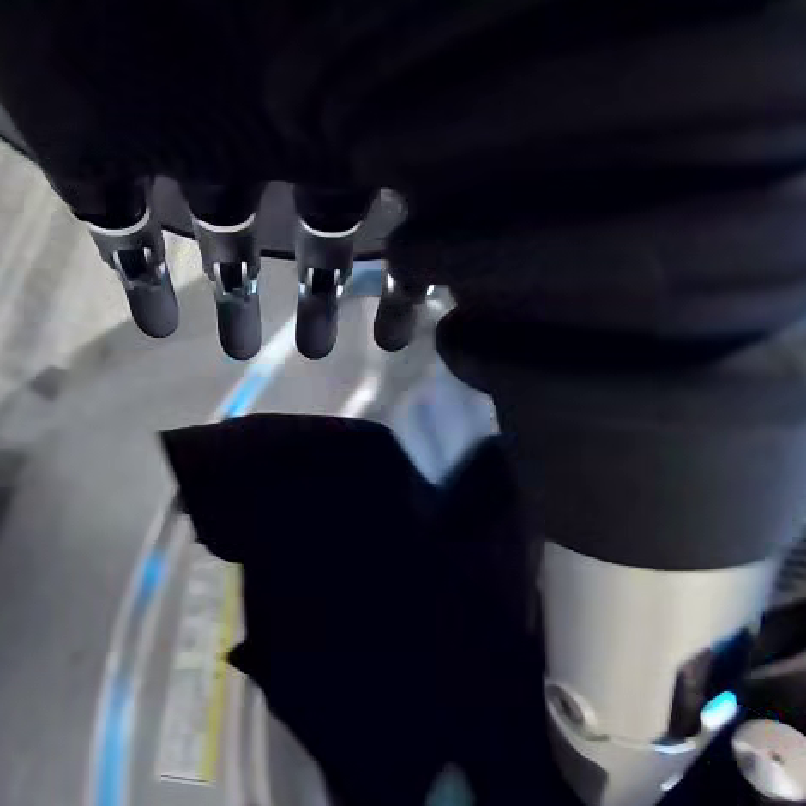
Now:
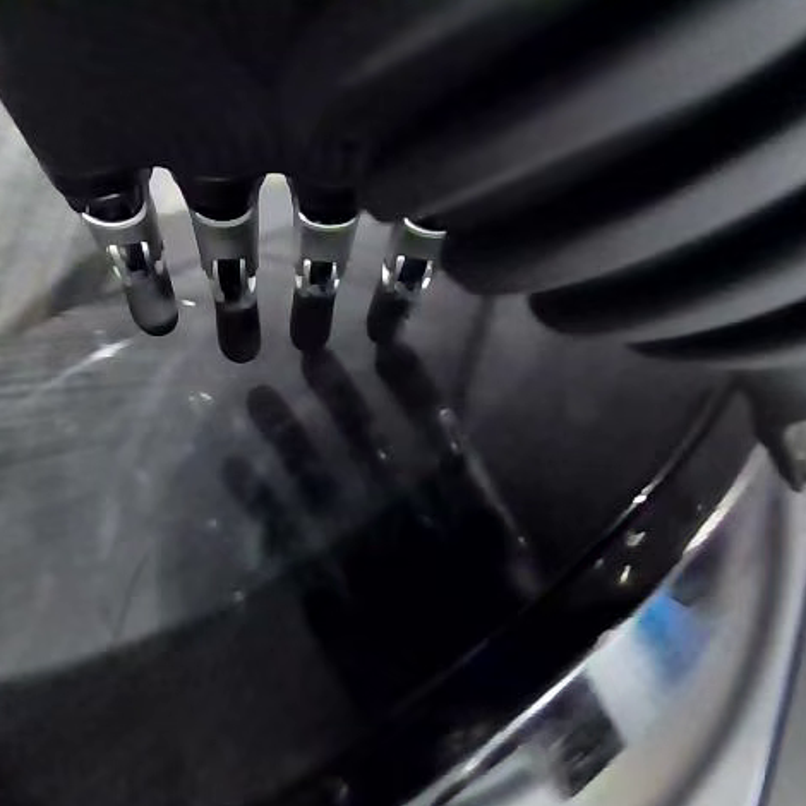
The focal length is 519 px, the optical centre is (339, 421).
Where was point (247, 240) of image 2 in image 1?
on the gripper
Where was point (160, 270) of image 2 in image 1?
on the gripper
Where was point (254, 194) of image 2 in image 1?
on the gripper
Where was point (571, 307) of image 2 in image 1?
on the gripper
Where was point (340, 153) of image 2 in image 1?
on the gripper
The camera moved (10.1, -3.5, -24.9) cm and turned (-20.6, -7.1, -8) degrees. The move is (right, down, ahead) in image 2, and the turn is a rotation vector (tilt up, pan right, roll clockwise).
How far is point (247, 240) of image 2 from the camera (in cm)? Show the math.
Same point in image 1: it moves with the camera, so can't triangulate
Depth ≈ 13.6 cm
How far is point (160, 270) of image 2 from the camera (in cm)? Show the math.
Same point in image 1: it moves with the camera, so can't triangulate
Depth ≈ 14.7 cm
